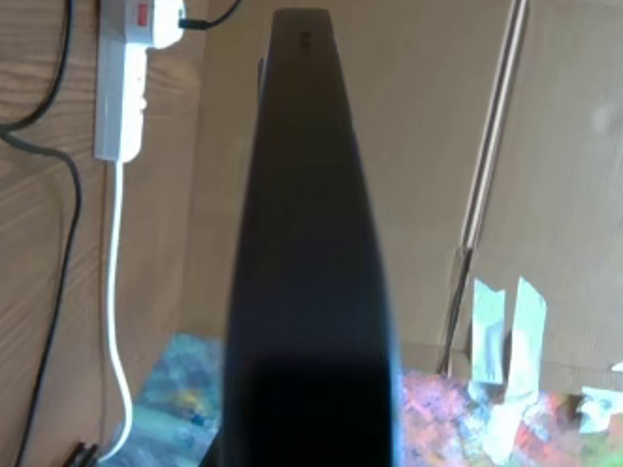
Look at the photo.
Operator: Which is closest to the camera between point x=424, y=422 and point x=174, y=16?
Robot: point x=174, y=16
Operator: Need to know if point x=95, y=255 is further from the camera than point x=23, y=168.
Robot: Yes.
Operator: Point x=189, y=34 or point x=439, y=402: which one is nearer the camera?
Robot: point x=189, y=34
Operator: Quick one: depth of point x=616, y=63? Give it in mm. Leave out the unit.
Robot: 875
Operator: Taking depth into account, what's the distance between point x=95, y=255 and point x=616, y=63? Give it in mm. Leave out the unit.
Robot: 760
